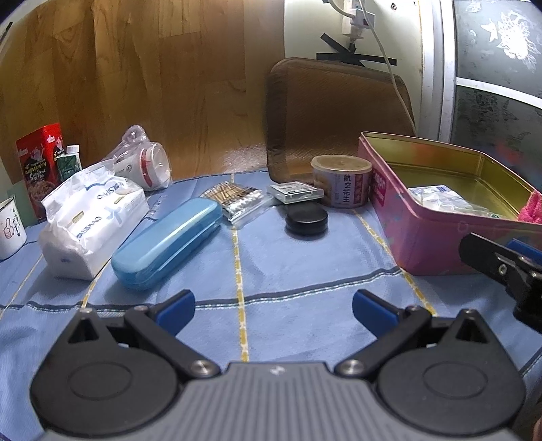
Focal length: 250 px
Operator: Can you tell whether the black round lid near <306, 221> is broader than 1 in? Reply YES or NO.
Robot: YES
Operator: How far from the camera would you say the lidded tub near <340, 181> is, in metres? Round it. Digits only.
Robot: 0.31
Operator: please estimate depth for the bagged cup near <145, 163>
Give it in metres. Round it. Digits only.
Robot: 0.39
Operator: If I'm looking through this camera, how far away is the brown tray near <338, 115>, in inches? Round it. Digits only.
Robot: 19
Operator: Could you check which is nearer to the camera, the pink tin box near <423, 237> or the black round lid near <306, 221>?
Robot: pink tin box
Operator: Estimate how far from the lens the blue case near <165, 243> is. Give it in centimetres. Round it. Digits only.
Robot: 22
